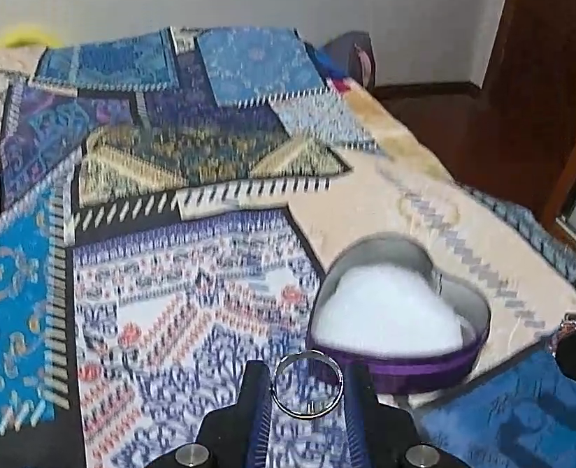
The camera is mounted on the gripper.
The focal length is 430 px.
camera range to the spot at pixel (463,237): 30.7 centimeters.
camera range to the spot at pixel (138,319): 25.4 centimeters.
camera range to the spot at pixel (94,94): 61.1 centimeters.
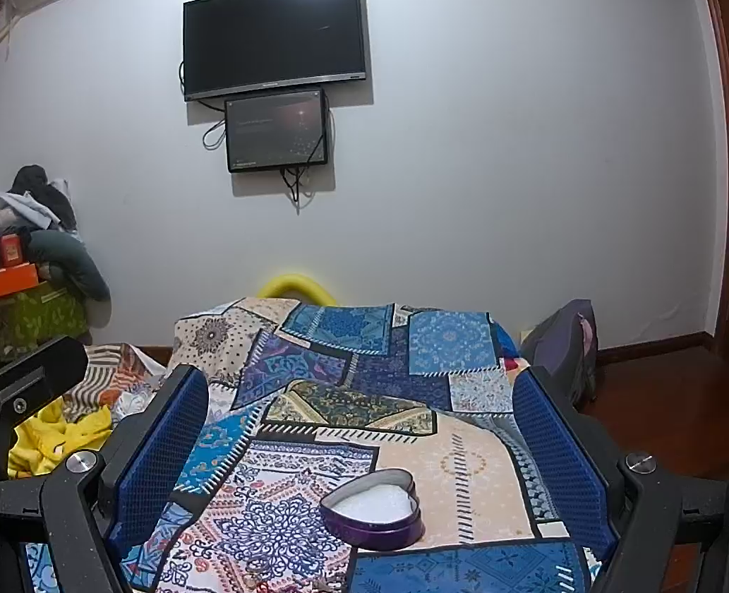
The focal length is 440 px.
camera range to the spot at pixel (161,216): 168.4 centimeters.
camera range to the spot at pixel (591,67): 146.5 centimeters.
camera range to the spot at pixel (276,438): 55.6 centimeters.
